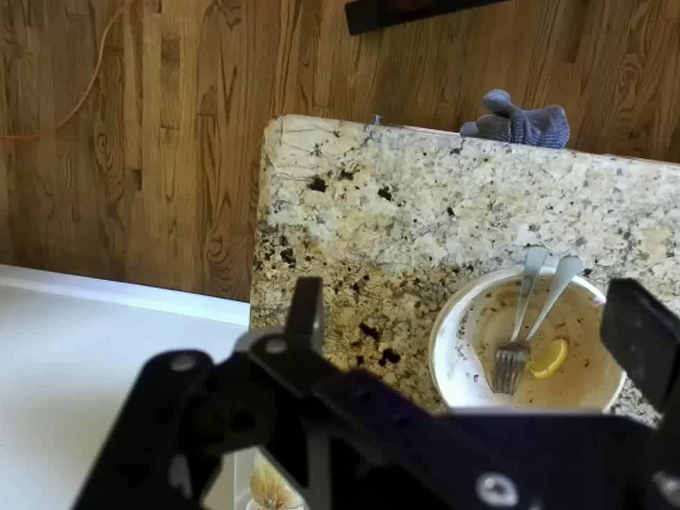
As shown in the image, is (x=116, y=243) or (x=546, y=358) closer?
(x=546, y=358)

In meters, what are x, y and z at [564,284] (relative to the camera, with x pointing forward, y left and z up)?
(0.532, -0.236, -0.031)

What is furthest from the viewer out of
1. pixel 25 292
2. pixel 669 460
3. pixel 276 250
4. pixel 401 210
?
pixel 25 292

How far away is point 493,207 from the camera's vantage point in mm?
575

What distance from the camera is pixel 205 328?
158.0 centimetres

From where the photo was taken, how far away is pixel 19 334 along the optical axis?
1412 millimetres

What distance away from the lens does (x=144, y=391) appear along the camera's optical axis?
10.1cm

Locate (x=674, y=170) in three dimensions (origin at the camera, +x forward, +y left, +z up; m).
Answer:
(0.532, -0.355, 0.090)

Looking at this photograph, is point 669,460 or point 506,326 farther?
point 506,326

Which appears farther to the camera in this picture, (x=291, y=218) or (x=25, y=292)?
(x=25, y=292)

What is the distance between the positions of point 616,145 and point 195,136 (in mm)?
1206

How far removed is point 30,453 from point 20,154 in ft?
3.672

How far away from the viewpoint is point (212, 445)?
11.3cm

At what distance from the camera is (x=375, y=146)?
58.4 cm

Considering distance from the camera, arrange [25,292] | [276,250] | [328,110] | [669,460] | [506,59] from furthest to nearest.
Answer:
[25,292] → [328,110] → [506,59] → [276,250] → [669,460]

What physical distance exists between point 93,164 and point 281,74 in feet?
2.219

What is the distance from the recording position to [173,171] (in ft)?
5.358

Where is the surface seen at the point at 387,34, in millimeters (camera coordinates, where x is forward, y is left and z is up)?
(1410, -131, 602)

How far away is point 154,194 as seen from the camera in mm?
1666

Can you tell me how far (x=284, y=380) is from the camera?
4.17 inches

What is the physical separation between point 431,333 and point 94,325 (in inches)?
49.15

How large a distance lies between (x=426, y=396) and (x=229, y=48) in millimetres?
1223

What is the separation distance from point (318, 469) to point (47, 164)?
1.892m
